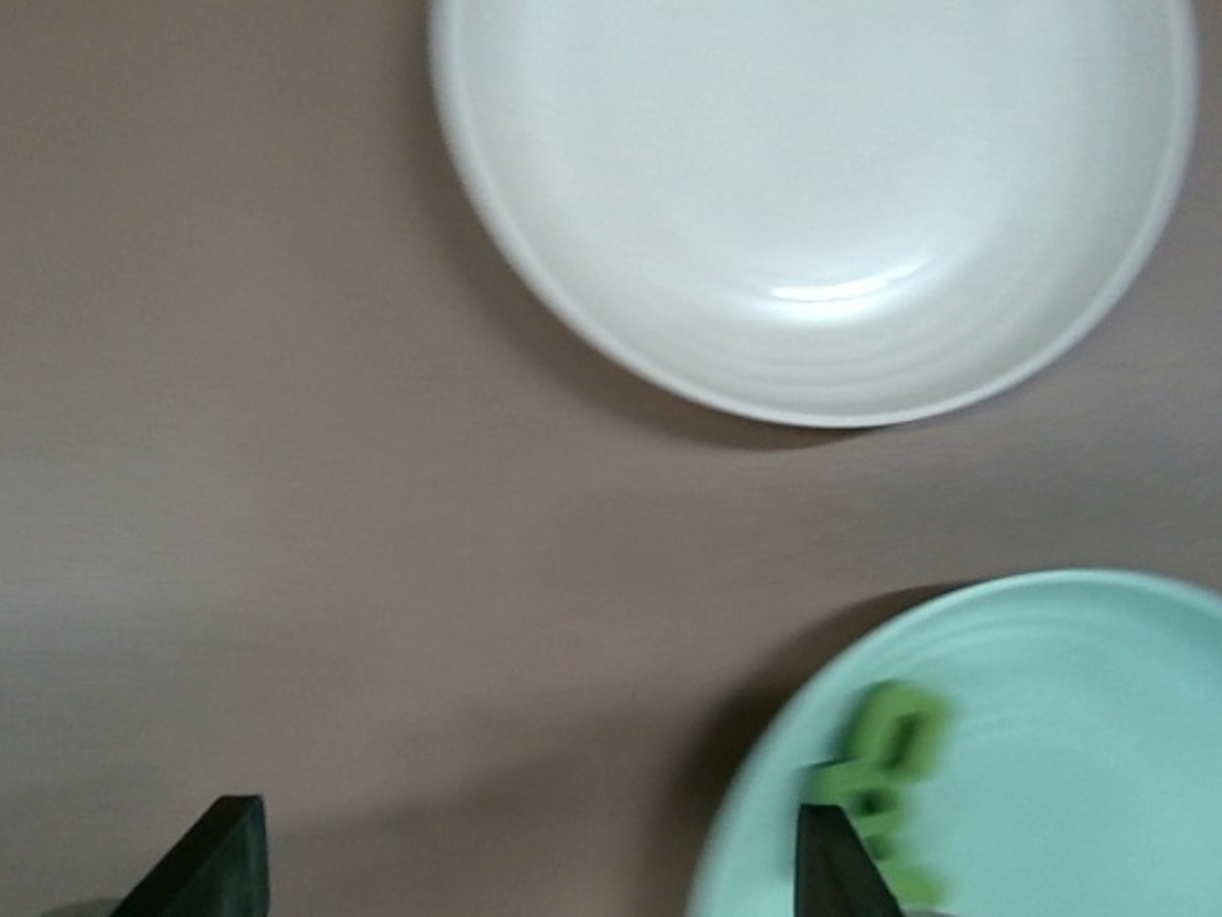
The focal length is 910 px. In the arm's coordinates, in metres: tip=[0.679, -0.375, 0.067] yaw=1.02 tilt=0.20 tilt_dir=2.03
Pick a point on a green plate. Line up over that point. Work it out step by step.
Green plate: at (1123, 808)
Going straight down, the gripper lands at: (521, 767)
Error right in the image ≈ 0.164 m
Error up in the image ≈ -0.018 m
Image right, in the arm's axes = (cos(yaw), sin(yaw)) = (cos(1.02), sin(1.02)) = (0.523, 0.852)
Image up, in the arm's axes = (-sin(yaw), cos(yaw)) = (-0.852, 0.523)
Move = error right × image right + error up × image up = 0.164 × (0.523, 0.852) + (-0.018) × (-0.852, 0.523) = (0.101, 0.130) m
Target = tip + move = (0.679, -0.375) + (0.101, 0.130) = (0.780, -0.245) m
Distance to move = √(0.101² + 0.130²) = 0.165 m
Lined up to begin with (within 0.02 m)? 0.165 ≥ 0.02, so no
